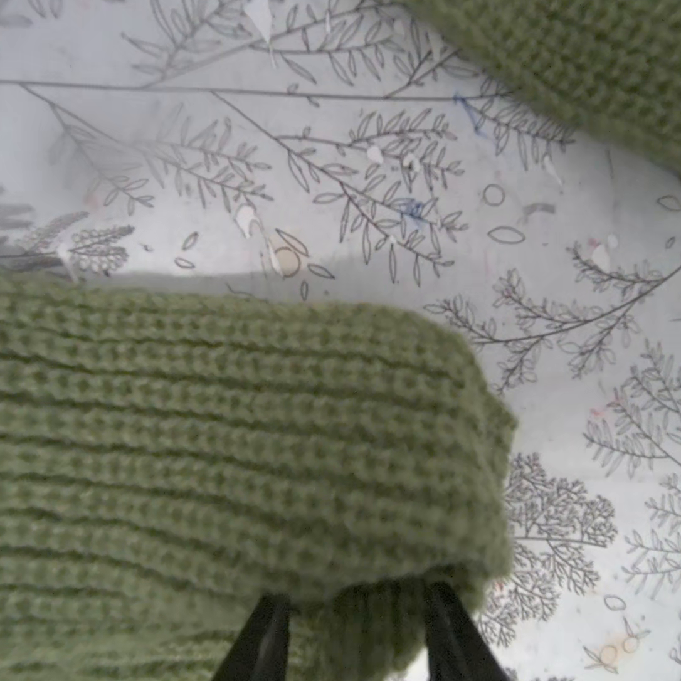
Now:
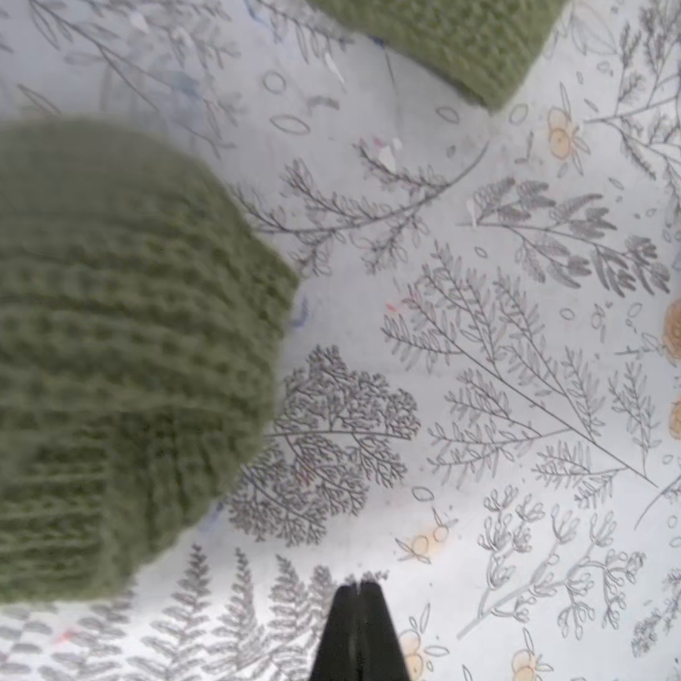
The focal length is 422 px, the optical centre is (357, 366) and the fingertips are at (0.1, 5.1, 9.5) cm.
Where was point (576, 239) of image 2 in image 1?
out of view
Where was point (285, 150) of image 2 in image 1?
[499, 261]
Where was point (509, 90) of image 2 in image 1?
out of view
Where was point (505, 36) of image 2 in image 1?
out of view
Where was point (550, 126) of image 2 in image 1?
out of view
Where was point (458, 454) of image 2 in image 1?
[655, 563]
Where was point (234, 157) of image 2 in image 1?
[452, 273]
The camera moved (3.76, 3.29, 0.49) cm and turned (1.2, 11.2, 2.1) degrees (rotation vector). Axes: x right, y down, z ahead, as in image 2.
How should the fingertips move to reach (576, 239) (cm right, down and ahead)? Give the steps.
Same point in image 1: out of view, so can't triangulate
Depth ≈ 17.0 cm
Right of the camera ≈ 8.8 cm
Down from the camera ≈ -4.8 cm
From the fingertips = (right, down, depth) - fingertips = (8.8, -4.8, 17.0) - (0.1, 5.1, 9.5) = (8.7, -9.9, 7.5) cm
Between the fingers? no
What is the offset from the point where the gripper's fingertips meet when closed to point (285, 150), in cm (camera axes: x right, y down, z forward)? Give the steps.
Same point in image 1: (499, 261)
Lens distortion: small
Without the rotation = (499, 261) rotated by (-1.2, -11.2, -2.1) degrees = (408, 271)
Disparity in x = 408 - 285 = 123 px
Pixels from centre = 408 - 357 = 51 px
Depth = (focal length × move right - pixels from centre × move ahead) / disparity = (422 × 3.76 - 51 × 0.49) / 123 = (1586.72 - 24.99) / 123 = 1561.73 / 123 = 12.7 cm
Right of the camera ≈ -2.2 cm
Down from the camera ≈ -6.1 cm
From the fingertips = (right, down, depth) - fingertips = (-2.2, -6.1, 12.7) - (0.1, 5.1, 9.5) = (-2.3, -11.2, 3.2) cm
Between the fingers? no
